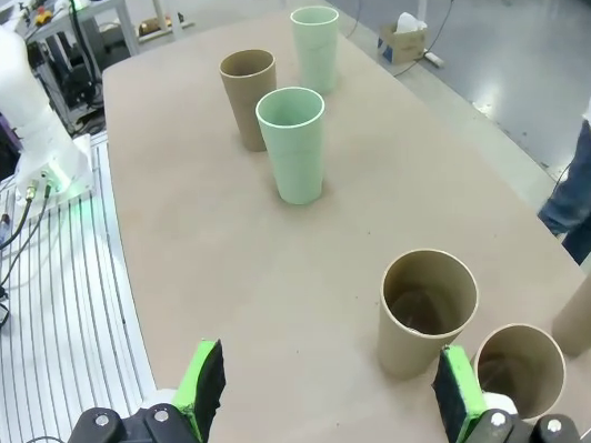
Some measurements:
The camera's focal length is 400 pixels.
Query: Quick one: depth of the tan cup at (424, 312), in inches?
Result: 16.7 inches
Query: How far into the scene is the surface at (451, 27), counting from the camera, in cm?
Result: 278.3 centimetres
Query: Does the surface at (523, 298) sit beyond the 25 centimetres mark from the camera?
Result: Yep
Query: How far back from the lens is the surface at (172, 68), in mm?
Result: 911 millimetres
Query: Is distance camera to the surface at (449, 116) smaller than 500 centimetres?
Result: Yep
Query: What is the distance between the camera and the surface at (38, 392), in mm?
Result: 581 millimetres
